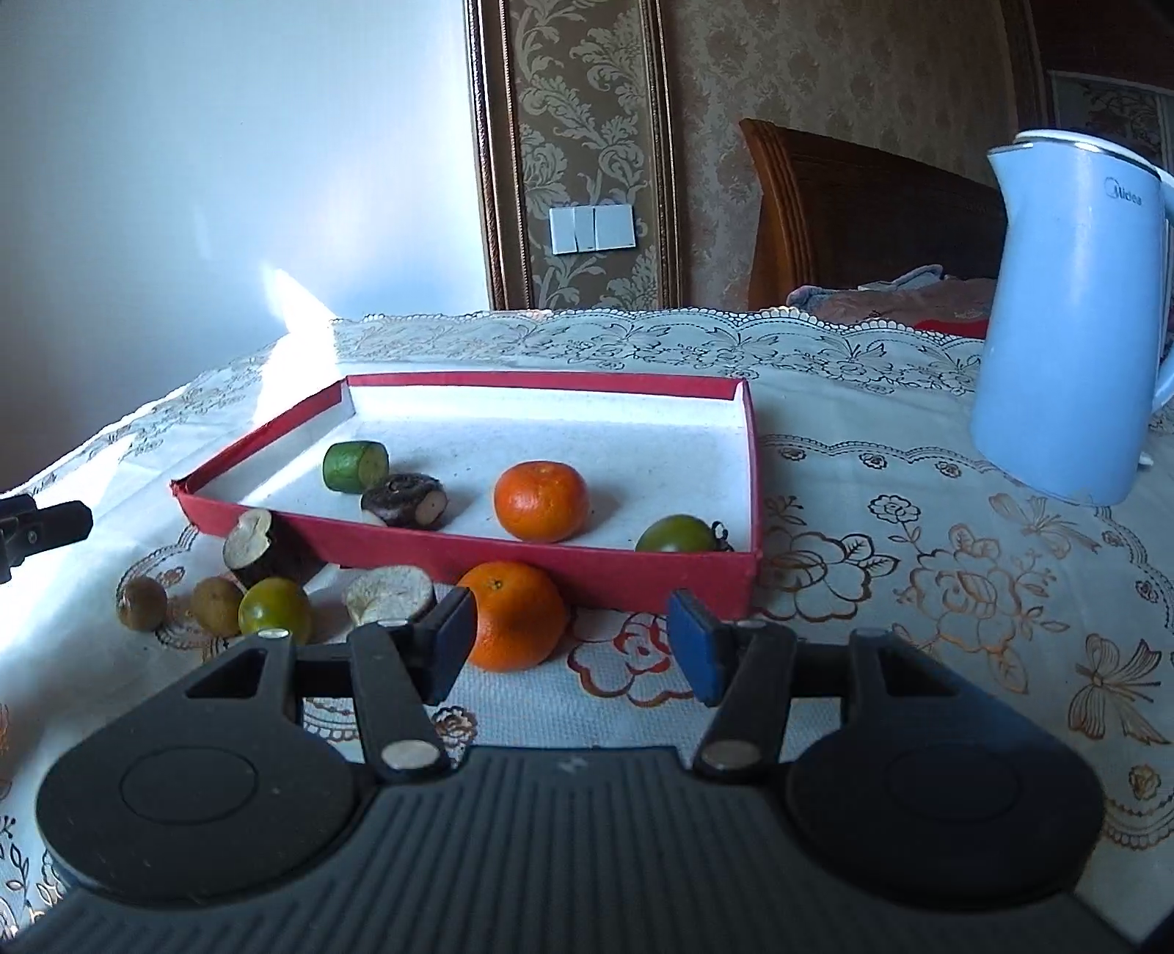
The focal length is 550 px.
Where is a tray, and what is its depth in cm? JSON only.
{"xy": [658, 445], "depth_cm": 33.5}
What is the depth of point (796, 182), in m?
1.05
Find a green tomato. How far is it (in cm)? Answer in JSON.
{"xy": [674, 534], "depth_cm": 20.6}
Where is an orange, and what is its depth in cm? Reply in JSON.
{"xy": [523, 617], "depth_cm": 18.1}
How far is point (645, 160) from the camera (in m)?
0.96
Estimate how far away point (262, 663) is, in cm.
7.4
